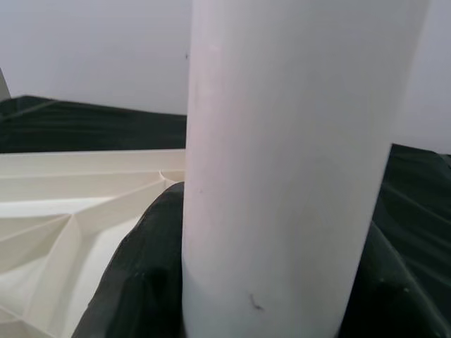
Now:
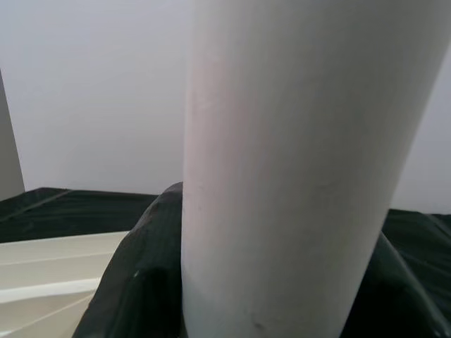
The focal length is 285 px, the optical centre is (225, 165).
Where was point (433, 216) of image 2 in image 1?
[447, 156]
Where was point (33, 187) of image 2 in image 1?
[16, 95]
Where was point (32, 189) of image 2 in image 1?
[15, 97]
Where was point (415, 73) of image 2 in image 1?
out of view
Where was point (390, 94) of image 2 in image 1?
out of view
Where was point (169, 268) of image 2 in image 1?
on the gripper
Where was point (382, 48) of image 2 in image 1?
out of view
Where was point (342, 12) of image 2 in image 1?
out of view
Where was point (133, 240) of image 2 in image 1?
on the gripper
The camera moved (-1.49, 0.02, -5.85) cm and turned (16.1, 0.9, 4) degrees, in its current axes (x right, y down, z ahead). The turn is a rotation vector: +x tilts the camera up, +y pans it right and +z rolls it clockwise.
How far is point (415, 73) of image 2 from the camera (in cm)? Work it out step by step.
Same point in image 1: out of view, so can't triangulate
Depth by eye: about 4.7 cm
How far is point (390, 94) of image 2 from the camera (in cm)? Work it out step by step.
Same point in image 1: out of view, so can't triangulate
Depth by eye: about 4.7 cm
